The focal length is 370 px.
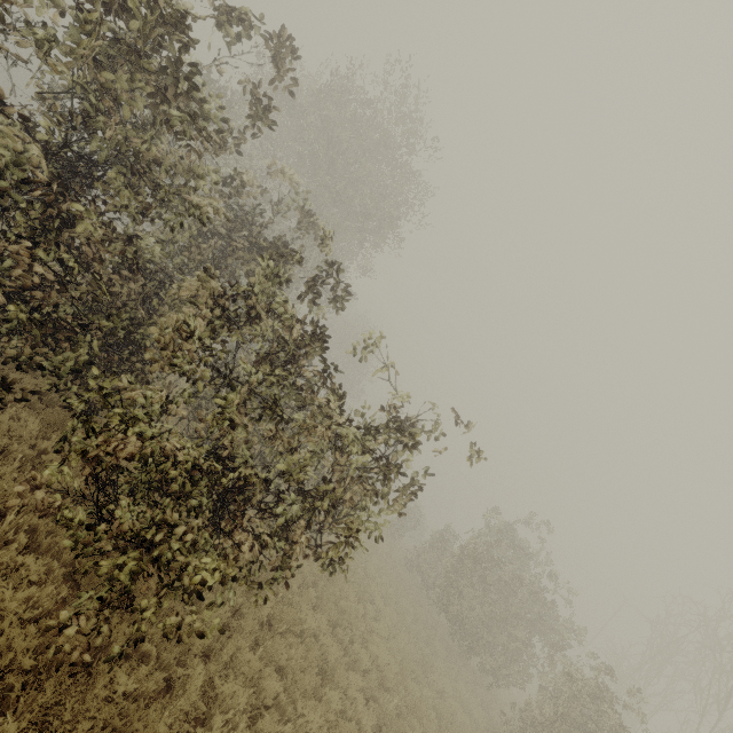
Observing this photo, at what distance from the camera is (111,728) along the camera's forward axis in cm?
408

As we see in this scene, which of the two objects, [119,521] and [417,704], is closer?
[119,521]

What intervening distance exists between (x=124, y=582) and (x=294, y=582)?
6.77 metres

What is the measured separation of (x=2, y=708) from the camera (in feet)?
12.6

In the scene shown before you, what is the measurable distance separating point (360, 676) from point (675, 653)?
79.7 feet

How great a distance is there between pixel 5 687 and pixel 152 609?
1.51 metres

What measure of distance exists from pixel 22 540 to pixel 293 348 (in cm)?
458

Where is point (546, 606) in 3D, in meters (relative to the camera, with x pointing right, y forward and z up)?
(8.01, 16.27, -10.65)

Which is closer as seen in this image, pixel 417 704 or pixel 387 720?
pixel 387 720

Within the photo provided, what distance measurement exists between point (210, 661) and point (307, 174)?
2201cm

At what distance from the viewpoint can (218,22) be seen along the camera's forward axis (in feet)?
16.5

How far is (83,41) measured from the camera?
142 inches

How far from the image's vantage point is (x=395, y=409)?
20.3 ft

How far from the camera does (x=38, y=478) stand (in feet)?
13.9

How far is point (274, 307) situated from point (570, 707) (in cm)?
1518

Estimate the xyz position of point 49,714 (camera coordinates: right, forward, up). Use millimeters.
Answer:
(-3303, 3822, -3625)

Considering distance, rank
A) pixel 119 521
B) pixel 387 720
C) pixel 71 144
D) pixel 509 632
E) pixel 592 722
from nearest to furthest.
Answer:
pixel 119 521
pixel 71 144
pixel 387 720
pixel 592 722
pixel 509 632

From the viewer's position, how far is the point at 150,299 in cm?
759

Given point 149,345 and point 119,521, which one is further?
point 149,345

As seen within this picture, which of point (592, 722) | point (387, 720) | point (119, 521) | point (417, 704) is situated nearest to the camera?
point (119, 521)

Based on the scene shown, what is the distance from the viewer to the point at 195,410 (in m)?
10.9

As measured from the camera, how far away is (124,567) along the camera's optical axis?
439cm

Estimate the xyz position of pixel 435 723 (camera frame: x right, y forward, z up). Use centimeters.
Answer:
(199, 1050, -1022)
